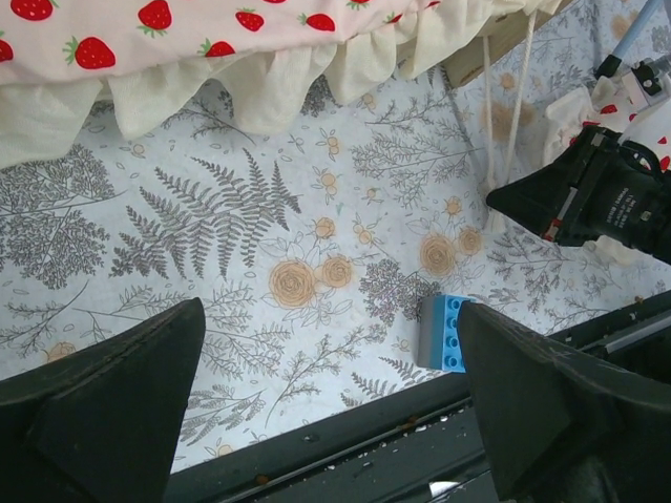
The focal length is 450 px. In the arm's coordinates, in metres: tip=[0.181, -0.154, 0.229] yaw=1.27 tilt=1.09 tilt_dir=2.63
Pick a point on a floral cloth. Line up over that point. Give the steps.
Floral cloth: pixel (309, 225)
Where the gripper would land: (227, 326)
Offset right in the picture ≈ 0.065 m
Offset up in the picture ≈ 0.087 m
Picture right, in the arm's axes = (cos(yaw), sin(yaw)) = (cos(1.27), sin(1.27)) = (0.296, 0.955)
Picture up, in the arm's axes = (-sin(yaw), cos(yaw)) = (-0.955, 0.296)
Move = offset right × picture right + offset up × picture up = 0.065 × (0.296, 0.955) + 0.087 × (-0.955, 0.296) = (-0.064, 0.088) m
Goal = tip + move = (0.181, -0.154) + (-0.064, 0.088) = (0.117, -0.066) m
Distance to move = √((-0.064)² + 0.088²) = 0.109 m
Lined up to begin with (within 0.02 m)? 0.109 ≥ 0.02, so no
